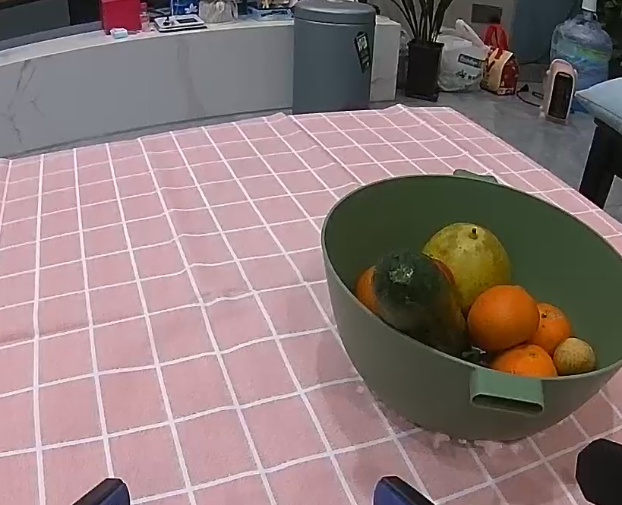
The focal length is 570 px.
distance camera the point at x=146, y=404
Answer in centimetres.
30.5 cm
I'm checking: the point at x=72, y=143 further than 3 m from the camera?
no
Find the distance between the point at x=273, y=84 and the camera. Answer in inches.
72.8 in
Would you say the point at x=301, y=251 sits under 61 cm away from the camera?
yes
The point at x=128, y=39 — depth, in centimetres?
159.0 cm
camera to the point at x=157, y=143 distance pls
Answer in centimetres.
62.3 cm
